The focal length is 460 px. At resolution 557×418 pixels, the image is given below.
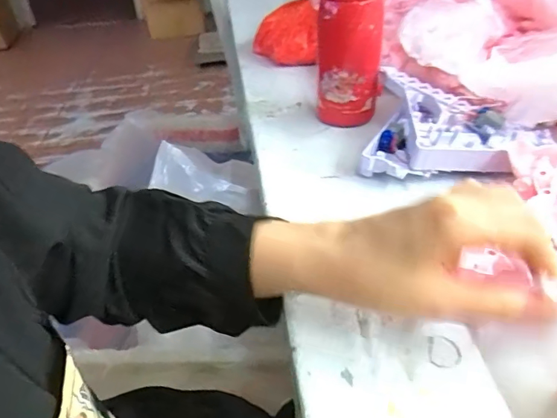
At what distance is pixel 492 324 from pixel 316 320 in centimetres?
11.8

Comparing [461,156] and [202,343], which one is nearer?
[461,156]

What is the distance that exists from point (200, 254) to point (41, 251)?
0.10m

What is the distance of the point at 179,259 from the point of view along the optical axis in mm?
328

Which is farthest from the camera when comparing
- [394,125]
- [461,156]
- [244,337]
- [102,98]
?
[102,98]

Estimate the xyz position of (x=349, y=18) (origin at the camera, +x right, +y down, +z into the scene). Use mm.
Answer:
(73, -199, 492)

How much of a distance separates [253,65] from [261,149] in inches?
10.72

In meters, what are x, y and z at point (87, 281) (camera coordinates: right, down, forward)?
(-0.142, 0.054, 0.336)

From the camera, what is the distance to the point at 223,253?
323 millimetres

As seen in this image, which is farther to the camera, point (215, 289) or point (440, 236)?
point (215, 289)

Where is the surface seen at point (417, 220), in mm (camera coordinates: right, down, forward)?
(78, 7, 264)

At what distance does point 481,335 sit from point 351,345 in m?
0.09

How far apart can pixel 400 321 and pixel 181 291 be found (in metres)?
0.16

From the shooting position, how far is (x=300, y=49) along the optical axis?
2.336 feet

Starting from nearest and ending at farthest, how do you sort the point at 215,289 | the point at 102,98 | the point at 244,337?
the point at 215,289, the point at 244,337, the point at 102,98

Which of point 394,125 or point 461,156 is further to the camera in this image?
point 394,125

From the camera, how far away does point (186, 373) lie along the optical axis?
0.69 metres

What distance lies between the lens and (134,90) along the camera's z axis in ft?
8.66

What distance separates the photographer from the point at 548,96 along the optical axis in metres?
0.41

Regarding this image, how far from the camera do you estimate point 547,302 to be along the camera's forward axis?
0.26 m

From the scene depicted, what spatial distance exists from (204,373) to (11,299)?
1.658ft

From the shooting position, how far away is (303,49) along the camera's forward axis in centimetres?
71.0

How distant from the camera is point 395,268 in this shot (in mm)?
263
